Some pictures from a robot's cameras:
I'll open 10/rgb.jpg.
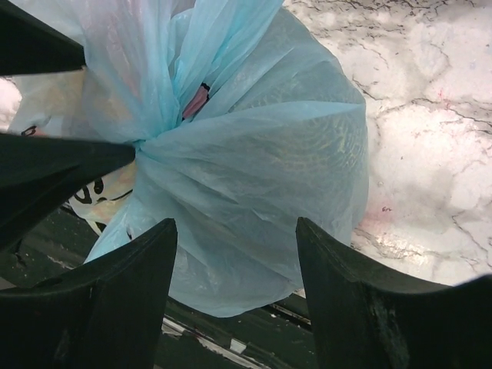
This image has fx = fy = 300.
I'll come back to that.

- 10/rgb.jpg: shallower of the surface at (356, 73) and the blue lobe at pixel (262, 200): the blue lobe at pixel (262, 200)
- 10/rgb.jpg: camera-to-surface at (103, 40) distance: 5.5 in
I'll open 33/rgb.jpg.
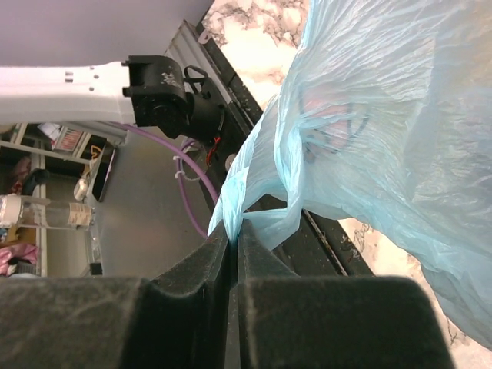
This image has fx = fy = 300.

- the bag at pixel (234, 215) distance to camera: 5.0 in
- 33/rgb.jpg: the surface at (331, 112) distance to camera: 6.1 in
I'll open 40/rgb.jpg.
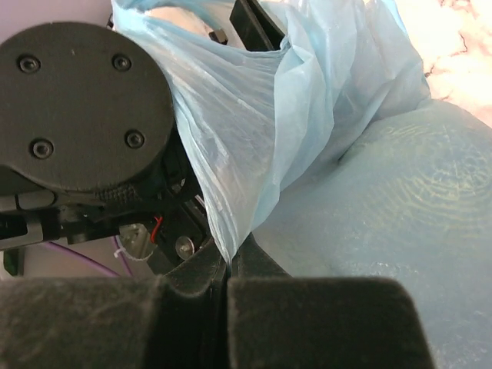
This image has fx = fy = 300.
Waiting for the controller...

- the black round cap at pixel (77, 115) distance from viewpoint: 3.6 in
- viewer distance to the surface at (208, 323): 2.1 in
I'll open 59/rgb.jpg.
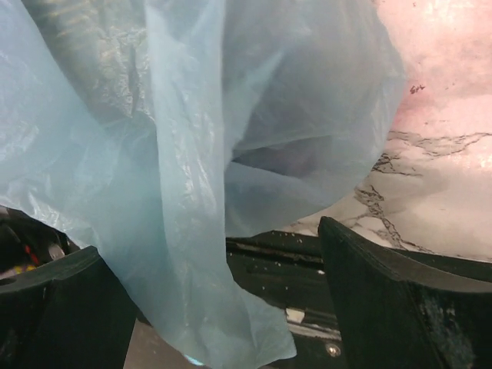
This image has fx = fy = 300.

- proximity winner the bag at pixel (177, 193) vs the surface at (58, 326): the surface at (58, 326)
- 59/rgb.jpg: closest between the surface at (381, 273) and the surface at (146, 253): the surface at (381, 273)
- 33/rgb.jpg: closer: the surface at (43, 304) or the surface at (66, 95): the surface at (43, 304)
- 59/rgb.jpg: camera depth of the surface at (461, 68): 6.4 in
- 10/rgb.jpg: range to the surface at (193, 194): 6.0 in
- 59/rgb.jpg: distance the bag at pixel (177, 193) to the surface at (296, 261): 6.4 in
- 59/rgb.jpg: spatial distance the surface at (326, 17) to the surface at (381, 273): 5.8 in
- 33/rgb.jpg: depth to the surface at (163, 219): 21.3 in
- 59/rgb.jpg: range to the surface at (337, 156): 7.7 in
